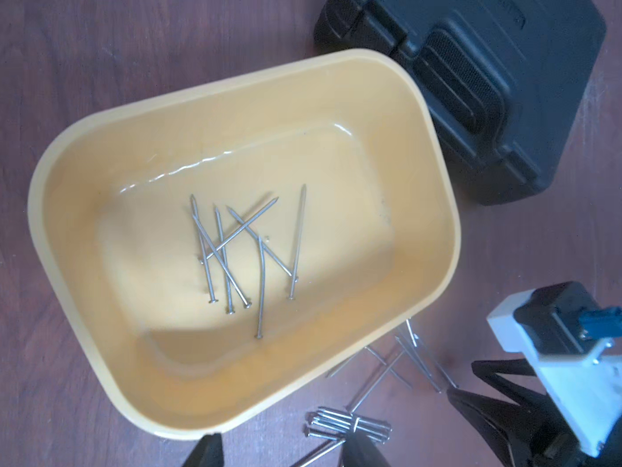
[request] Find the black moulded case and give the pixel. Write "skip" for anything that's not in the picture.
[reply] (x=488, y=91)
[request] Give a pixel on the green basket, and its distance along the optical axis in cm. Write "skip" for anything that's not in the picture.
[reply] skip
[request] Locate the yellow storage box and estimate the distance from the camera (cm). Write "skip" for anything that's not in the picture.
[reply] (x=410, y=257), 25 centimetres
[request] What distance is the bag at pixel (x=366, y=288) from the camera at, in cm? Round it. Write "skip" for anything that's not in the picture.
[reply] skip
